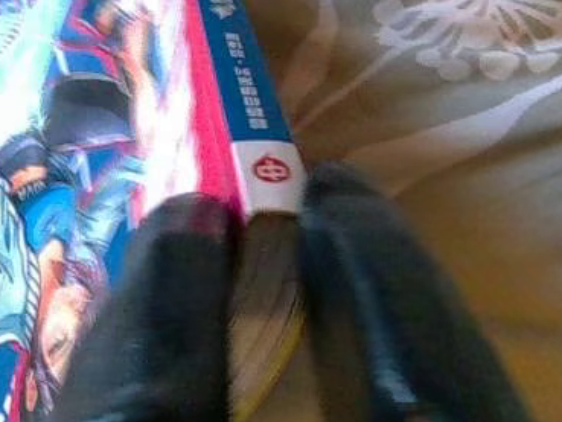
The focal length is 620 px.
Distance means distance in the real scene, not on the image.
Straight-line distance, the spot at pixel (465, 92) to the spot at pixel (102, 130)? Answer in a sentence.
Measured point to point, the spot at pixel (465, 92) and the spot at pixel (102, 130) are 10 centimeters apart.
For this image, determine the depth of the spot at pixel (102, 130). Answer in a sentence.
The spot at pixel (102, 130) has a depth from the camera of 18 centimeters.
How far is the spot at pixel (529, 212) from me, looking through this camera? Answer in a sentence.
Judging by eye, the spot at pixel (529, 212) is 15 centimeters from the camera.
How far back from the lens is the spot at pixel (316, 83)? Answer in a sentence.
The spot at pixel (316, 83) has a depth from the camera of 18 centimeters.
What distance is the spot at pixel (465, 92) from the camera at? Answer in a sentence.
From the lens, the spot at pixel (465, 92) is about 16 centimeters away.
